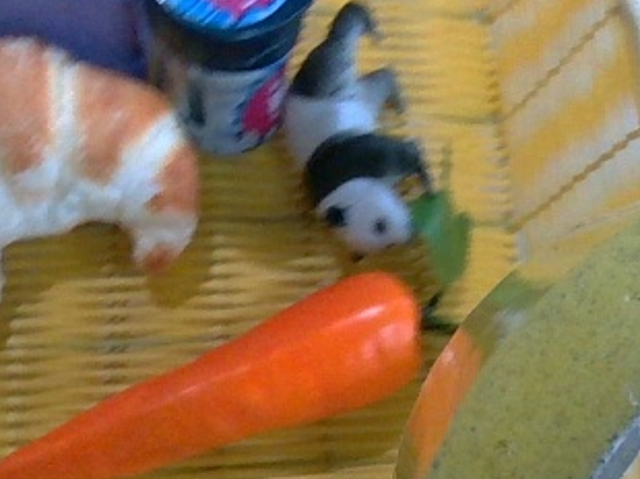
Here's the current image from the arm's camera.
Please tell me the depth of the spot at [141, 46] as seen from the camera. Report lengths in cm. Roughly is fine. Write numbers in words.
Answer: twenty-seven centimetres
Camera-to-spot at [168, 440] range, in cm? Roughly is fine. Write numbers in words.
Answer: twenty-four centimetres
Estimate how far from the lens the spot at [275, 104] is. Report lengths in cm. Roughly is fine. Write numbers in words.
Answer: twenty-eight centimetres
Estimate the distance between the camera and the spot at [459, 87]. Report lengths in cm. Roughly is fine. Write numbers in words.
Answer: thirty-two centimetres
